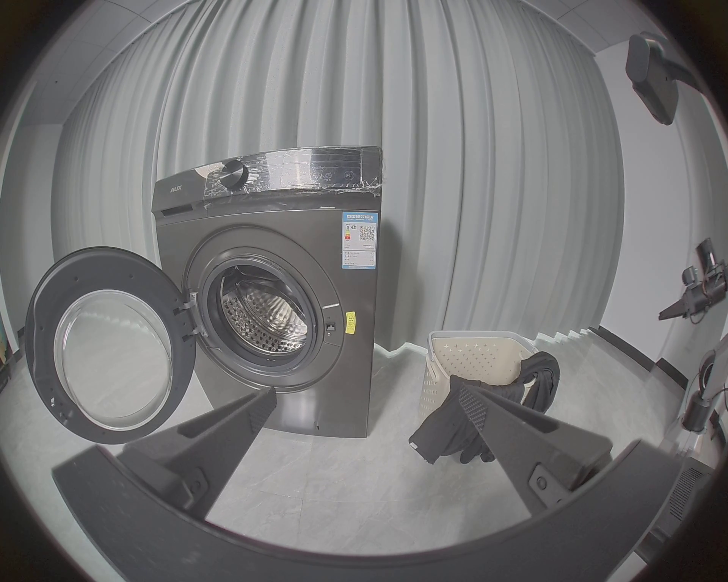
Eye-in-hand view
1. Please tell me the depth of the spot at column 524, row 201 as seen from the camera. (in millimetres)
861 mm
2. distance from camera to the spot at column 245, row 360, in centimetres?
49 cm
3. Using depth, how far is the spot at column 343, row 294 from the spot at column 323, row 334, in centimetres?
12 cm
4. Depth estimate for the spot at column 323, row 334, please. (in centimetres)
45 cm
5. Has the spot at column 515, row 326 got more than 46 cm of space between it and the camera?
yes
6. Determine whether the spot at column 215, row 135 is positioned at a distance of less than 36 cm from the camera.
no
